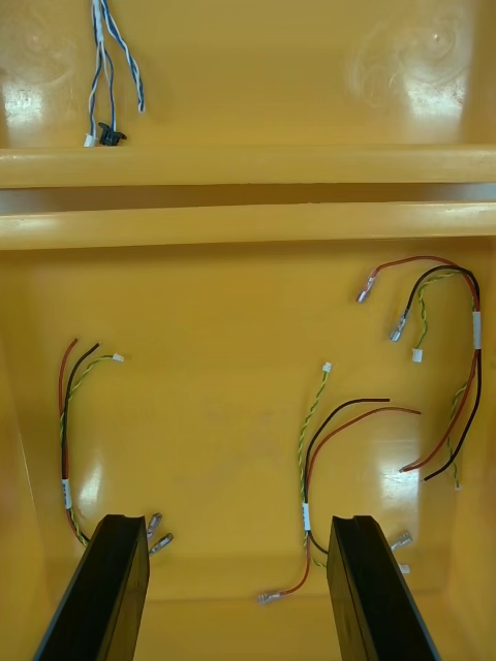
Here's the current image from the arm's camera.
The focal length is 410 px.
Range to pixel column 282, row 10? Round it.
20 centimeters.
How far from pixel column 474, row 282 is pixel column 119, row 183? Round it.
Straight line: 21 centimeters.
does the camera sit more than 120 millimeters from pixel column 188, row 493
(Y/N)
Y
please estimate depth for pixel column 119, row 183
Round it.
Approximately 16 centimeters.
